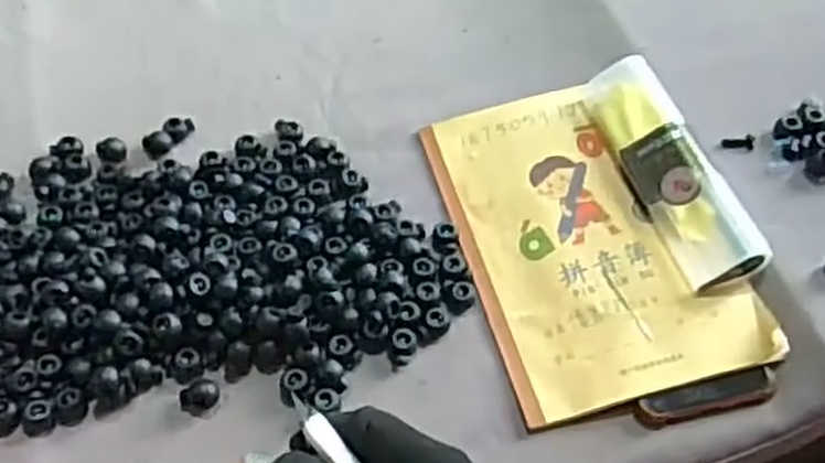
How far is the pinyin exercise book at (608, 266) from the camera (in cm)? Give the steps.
Endpoints: (545, 93), (658, 392)
Physical size ≈ 18.3 cm
Size in the image = √((658 - 545)² + (392 - 93)²) = 320 px
Focal length ≈ 860 px
Distance from the camera = focal length × physical size / size in the image = 860 × 18.3 / 320 = 49.2 cm
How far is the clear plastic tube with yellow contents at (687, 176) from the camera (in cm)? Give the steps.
Endpoints: (600, 72), (740, 281)
Physical size ≈ 14.8 cm
Size in the image = √((740 - 600)² + (281 - 72)²) = 252 px
Distance from the camera = focal length × physical size / size in the image = 860 × 14.8 / 252 = 50.5 cm
